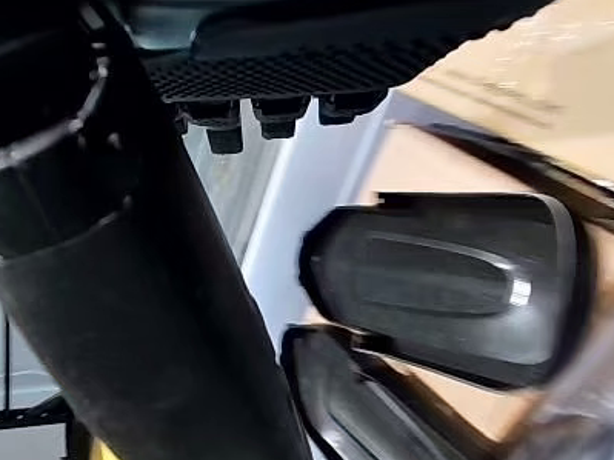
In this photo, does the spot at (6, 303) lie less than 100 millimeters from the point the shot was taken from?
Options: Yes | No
Yes
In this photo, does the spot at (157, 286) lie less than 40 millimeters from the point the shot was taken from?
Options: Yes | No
No
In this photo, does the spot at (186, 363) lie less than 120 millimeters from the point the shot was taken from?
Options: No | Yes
Yes
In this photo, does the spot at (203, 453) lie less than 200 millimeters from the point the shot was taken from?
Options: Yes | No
Yes
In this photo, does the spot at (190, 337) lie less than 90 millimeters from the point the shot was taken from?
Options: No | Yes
Yes
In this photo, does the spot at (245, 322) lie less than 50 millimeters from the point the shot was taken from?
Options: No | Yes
No
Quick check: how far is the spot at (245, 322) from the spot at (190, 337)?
11 millimeters
